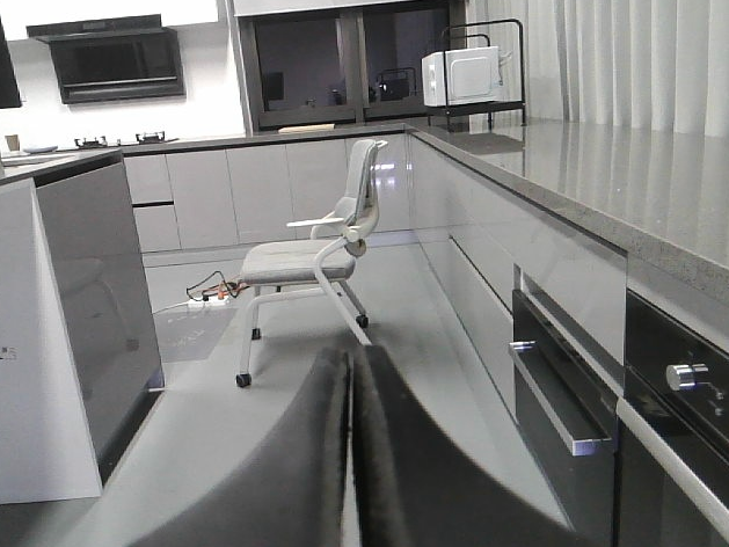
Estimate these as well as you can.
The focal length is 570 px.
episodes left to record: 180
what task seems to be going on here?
no clear task is visible; the gripper is just facing a chair in a kitchen and isn't holding anything obvious.

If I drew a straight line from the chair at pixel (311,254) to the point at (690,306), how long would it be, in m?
1.71 m

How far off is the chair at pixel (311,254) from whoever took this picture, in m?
2.28 m

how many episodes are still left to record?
180 episodes

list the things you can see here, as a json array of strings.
["chair", "white cabinets", "countertop", "white microwave", "black metal rack", "range hood", "gas burners", "built-in oven", "window", "white curtain", "power strip and cables", "gripper fingers"]

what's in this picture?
a kitchen with white cabinets and grey countertops, a light grey chair on casters in the middle of the floor, and dark gripper fingers in the foreground.

